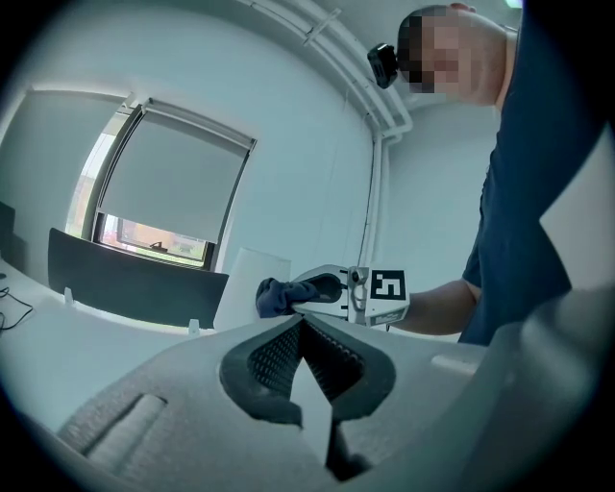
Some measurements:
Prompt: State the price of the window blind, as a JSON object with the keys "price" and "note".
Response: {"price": null, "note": "The price can't be told from the photo."}

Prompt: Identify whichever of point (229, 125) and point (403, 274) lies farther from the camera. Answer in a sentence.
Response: Out of point (229, 125) and point (403, 274), the one further from the camera is point (229, 125).

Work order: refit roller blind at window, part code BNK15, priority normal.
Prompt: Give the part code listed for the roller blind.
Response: Part code BNK15

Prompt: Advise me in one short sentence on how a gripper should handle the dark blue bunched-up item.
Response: Pinch a raised fold firmly and lift slowly, since it looks soft and may sag or slip.

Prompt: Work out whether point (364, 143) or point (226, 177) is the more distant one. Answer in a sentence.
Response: Of point (364, 143) and point (226, 177), the one farther from the camera is point (364, 143).

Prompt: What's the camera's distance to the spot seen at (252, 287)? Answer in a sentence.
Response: The distance from the camera to the spot seen at (252, 287) comes out to 10.5 in.

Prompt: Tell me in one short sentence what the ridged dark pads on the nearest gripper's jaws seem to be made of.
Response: They seem to be made of rubber or a similar flexible plastic.

